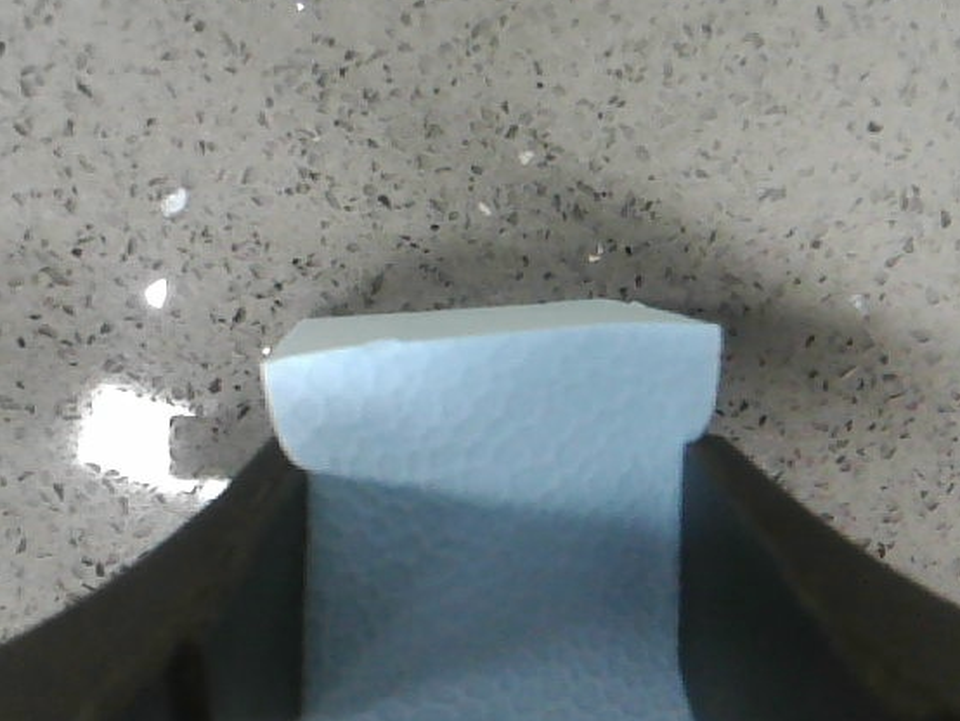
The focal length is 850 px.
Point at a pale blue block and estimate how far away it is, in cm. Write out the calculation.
Position in the image: (489, 453)
Endpoints: (311, 526), (678, 526)
Span in pixels = 678 - 311 = 367 px
Physical span ≈ 4.7 cm
Distance from the camera = focal length · physical span / span in pixels = 850 · 4.7 / 367 = 10.9 cm
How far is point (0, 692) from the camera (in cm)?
6.5
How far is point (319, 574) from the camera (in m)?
0.108
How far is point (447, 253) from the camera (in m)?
0.168
